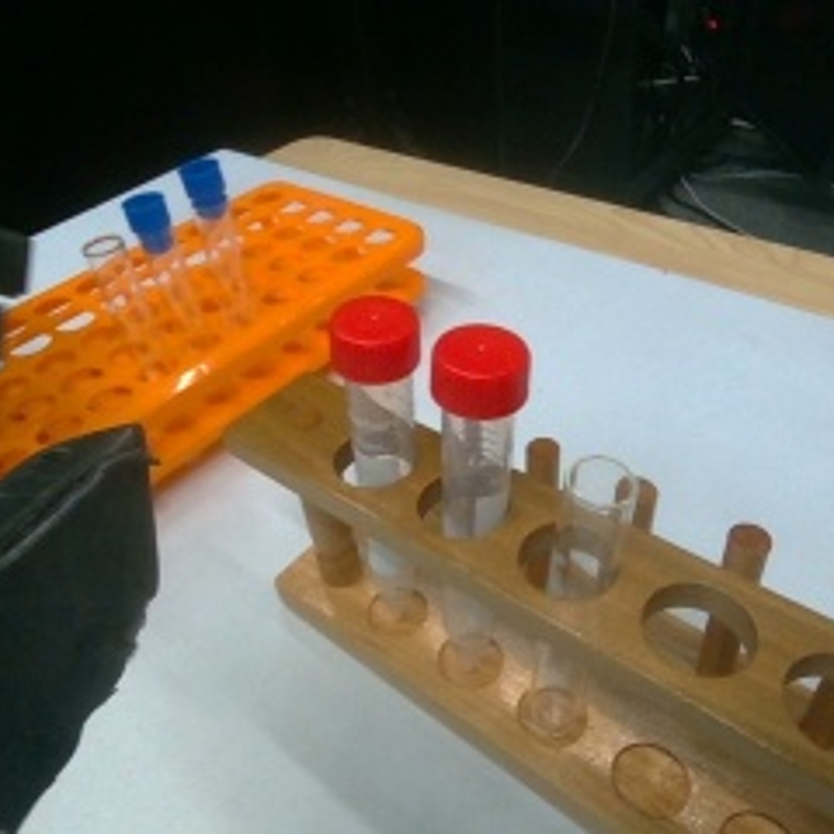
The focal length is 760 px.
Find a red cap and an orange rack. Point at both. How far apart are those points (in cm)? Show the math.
Red cap: at (481, 356), depth: about 15.5 cm
Orange rack: at (331, 251), depth: about 37.3 cm
Offset across the image: about 9.0 cm
Depth offset = 37.3 - 15.5 = 21.8 cm
Total distance = sqrt(offset across the image^2 + depth offset^2) = sqrt(9.0^2 + 21.8^2) = 23.6 cm
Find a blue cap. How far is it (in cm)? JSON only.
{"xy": [147, 217], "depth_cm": 27.8}
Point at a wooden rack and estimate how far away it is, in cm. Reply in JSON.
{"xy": [766, 728], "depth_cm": 13.6}
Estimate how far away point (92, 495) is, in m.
0.077
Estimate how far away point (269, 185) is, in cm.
44.1
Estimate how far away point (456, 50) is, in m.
1.504
